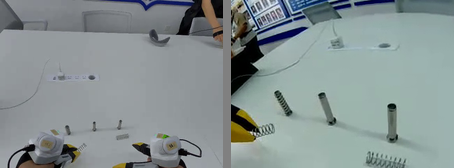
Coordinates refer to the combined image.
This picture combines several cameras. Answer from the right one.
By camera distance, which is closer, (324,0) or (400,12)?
(400,12)

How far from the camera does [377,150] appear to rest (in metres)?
0.209

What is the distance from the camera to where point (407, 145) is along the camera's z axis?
0.669ft

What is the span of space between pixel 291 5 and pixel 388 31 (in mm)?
2520

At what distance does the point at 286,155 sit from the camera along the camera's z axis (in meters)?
0.232

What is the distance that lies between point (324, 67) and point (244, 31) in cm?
210.1

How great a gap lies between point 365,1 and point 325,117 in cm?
218.7

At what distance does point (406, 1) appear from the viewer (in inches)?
35.00

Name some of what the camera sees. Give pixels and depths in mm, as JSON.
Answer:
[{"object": "loose spring", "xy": [386, 161], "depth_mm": 184}]

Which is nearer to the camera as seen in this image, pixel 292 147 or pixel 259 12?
pixel 292 147

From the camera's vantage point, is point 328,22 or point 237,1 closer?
point 328,22

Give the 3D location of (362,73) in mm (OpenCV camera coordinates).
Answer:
(48, -25, 394)

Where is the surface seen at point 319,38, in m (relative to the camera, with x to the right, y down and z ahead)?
(-0.102, -0.228, 0.799)

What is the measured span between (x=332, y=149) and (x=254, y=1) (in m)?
3.661

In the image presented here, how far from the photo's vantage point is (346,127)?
259mm

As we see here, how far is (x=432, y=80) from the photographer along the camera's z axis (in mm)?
310

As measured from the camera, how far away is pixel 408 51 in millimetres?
443

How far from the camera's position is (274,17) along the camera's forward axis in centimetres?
293.6
